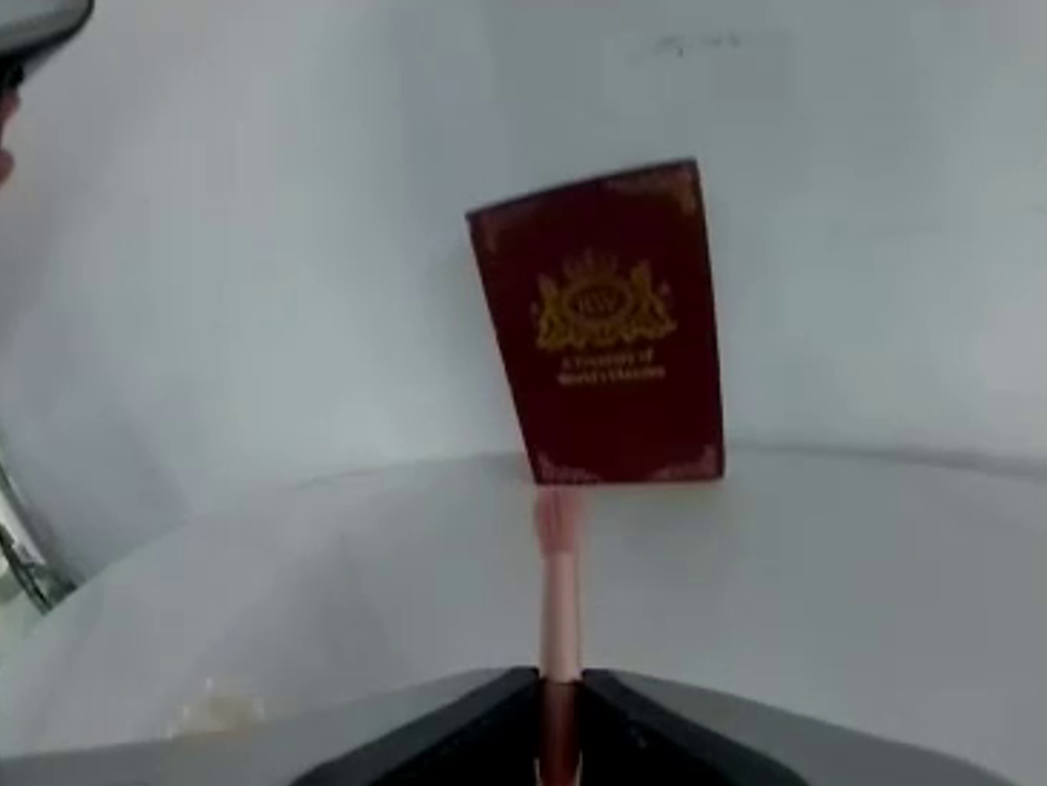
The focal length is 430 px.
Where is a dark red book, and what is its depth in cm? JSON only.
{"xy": [595, 276], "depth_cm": 25.8}
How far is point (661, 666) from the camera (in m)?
0.195
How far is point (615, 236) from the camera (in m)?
0.242
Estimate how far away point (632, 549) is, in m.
0.270
